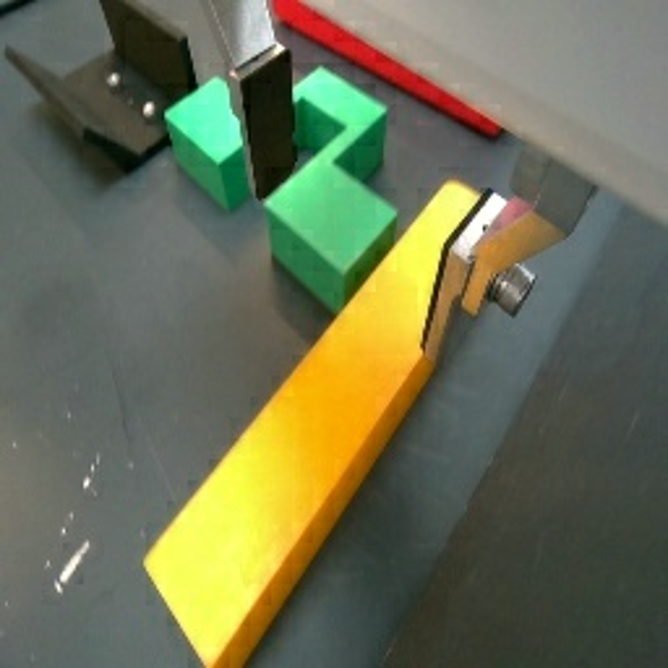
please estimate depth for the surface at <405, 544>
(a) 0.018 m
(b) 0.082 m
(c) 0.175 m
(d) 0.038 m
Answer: c
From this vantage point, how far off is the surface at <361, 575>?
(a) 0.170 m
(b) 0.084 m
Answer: a
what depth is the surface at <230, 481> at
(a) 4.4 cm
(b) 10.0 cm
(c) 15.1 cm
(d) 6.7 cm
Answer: c
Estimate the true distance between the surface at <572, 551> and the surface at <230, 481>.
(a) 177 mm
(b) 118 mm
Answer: b
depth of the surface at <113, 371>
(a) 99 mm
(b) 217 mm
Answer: b
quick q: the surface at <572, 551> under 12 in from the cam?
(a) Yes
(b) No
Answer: a
